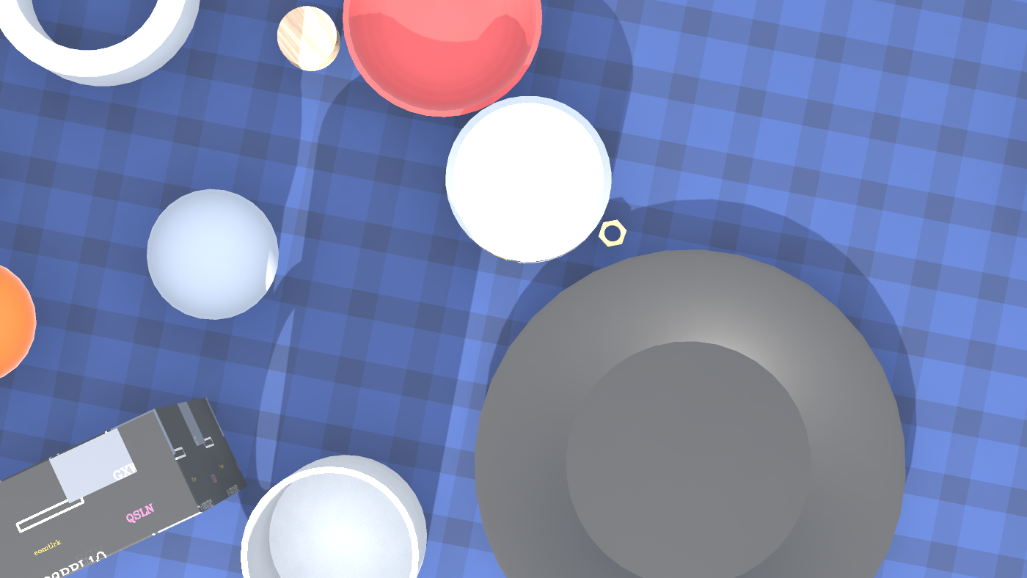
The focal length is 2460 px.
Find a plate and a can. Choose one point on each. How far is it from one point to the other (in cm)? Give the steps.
Plate: pixel (689, 430), depth ≈ 128.4 cm
Can: pixel (528, 179), depth ≈ 125.5 cm
Difference across the image ≈ 15.5 cm
Depth difference = 128.4 - 125.5 = 2.9 cm
Distance = √(difference across the image² + depth difference²) = √(15.5² + 2.9²) = 15.8 cm
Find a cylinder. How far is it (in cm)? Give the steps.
Pixel: (308, 38)
Opposite edges: (290, 11), (326, 65)
Apparent size = √((326 - 290)² + (65 - 11)²) = 65 px
True size ≈ 3.3 cm
Distance = focal length · true size / apparent size = 2460 · 3.3 / 65 = 124.9 cm
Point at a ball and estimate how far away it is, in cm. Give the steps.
Pixel: (212, 254)
Opposite edges: (147, 254), (278, 254)
Apparent size = 278 - 147 = 131 px
True size ≈ 6.6 cm
Distance = focal length · true size / apparent size = 2460 · 6.6 / 131 = 123.9 cm
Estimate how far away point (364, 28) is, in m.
1.279
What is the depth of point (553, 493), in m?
1.280
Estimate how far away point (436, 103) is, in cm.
127.5
